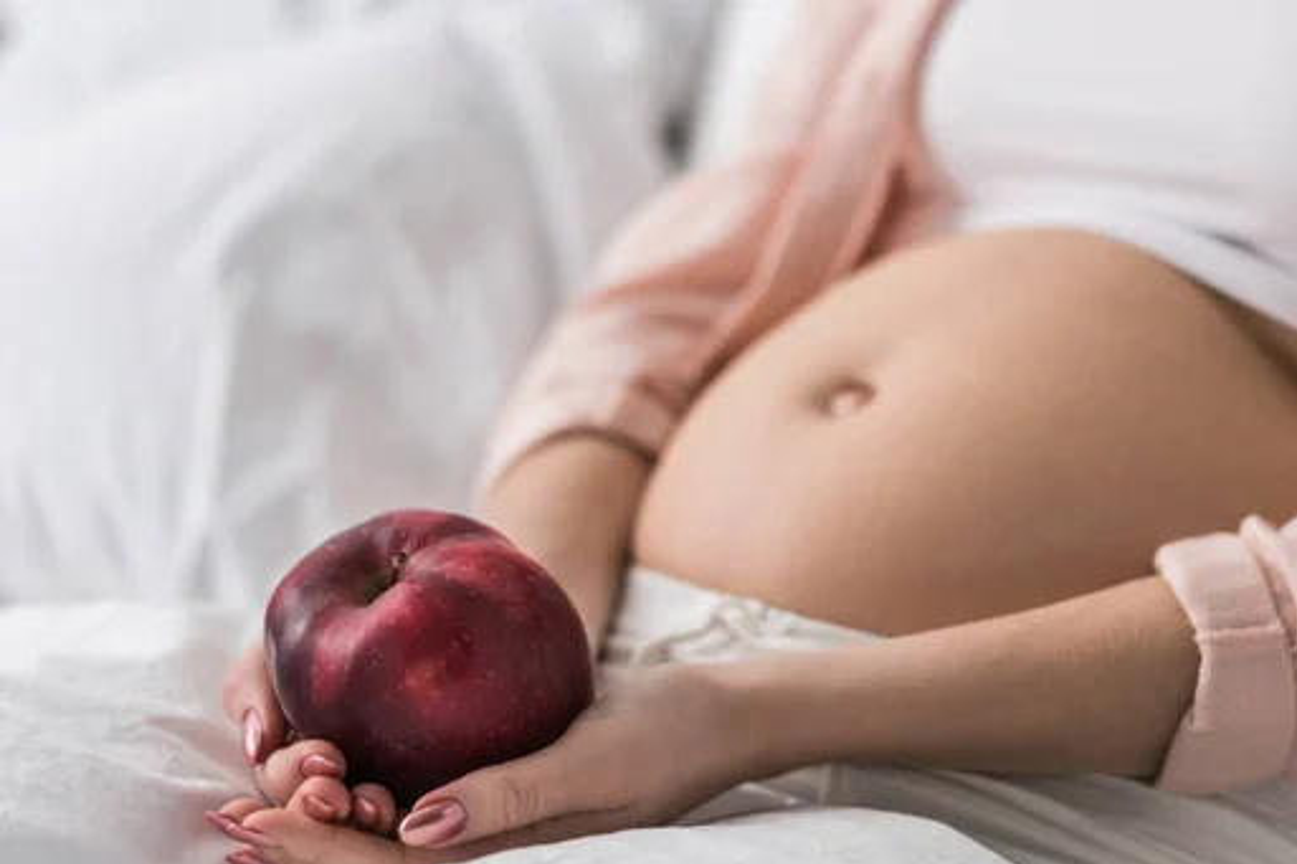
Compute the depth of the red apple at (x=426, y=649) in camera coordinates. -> 72.0 cm.
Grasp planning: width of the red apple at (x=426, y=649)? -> 8.5 cm.
